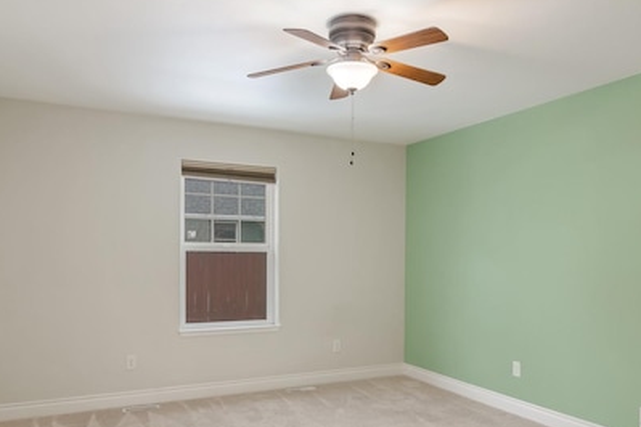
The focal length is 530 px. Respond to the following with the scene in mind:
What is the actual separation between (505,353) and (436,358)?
923 millimetres

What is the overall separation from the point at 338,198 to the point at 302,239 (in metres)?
0.58

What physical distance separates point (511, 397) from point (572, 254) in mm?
1305

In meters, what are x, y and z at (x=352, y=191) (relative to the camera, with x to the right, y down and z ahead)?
(0.33, -0.21, 5.53)

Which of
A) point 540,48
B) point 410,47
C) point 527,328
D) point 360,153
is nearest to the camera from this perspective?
point 410,47

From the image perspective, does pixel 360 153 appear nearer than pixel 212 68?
No

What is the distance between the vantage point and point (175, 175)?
4729mm

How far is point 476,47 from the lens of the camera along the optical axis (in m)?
3.10

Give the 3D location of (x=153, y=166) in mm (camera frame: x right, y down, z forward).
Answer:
(-1439, -398, 4655)

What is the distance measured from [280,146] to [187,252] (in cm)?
134

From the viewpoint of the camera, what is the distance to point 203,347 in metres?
4.75

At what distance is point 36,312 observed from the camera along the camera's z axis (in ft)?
13.7

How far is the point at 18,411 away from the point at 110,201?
1.78 meters

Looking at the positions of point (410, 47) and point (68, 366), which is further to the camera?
point (68, 366)

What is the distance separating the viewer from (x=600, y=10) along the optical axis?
8.61 ft

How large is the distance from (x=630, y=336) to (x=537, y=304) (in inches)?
30.5

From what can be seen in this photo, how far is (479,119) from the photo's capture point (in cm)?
470

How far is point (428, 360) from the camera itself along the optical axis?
17.3 ft

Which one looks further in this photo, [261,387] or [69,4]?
[261,387]

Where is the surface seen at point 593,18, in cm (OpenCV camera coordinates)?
(135, -96, 271)

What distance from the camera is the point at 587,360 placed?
12.2 feet

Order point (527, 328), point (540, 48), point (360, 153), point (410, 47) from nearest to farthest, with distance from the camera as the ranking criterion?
point (410, 47)
point (540, 48)
point (527, 328)
point (360, 153)

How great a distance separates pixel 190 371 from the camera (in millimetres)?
4670
